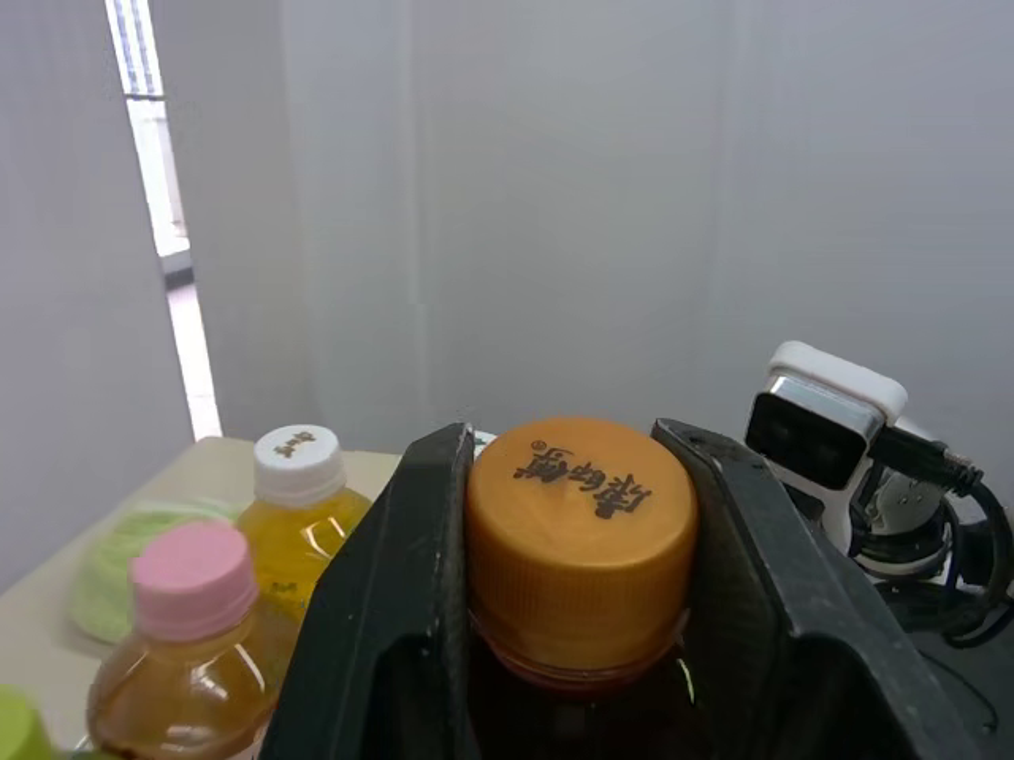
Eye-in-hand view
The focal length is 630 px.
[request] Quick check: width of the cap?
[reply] 2.7 centimeters
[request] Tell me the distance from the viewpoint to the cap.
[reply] 7.3 centimeters
